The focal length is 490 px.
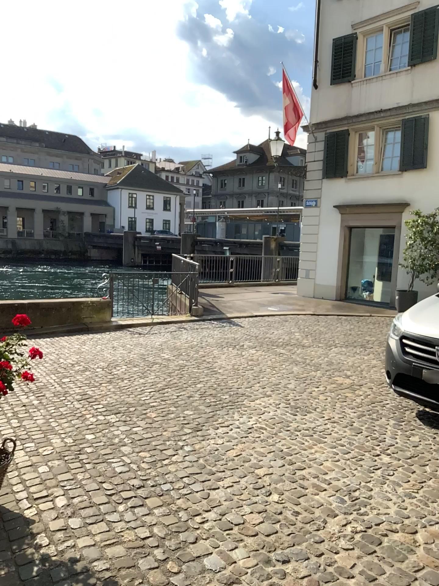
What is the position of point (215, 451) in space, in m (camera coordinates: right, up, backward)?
(-0.04, -1.17, -3.58)

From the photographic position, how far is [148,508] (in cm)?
276

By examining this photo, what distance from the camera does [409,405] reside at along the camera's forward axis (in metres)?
4.66

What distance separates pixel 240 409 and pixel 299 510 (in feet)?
5.73

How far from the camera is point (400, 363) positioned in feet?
15.0

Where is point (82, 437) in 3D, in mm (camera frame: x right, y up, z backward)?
(-1093, -1154, -3867)

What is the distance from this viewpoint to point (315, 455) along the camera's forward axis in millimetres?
3512

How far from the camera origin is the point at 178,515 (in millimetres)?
2697

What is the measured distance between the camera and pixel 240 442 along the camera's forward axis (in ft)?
12.3

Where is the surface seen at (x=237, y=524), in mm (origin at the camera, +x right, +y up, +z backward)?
(93, -1246, -2617)

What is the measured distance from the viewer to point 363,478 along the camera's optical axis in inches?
125

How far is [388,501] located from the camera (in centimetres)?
290

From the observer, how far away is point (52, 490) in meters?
2.97

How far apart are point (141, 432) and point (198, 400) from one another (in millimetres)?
902

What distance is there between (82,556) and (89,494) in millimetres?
593
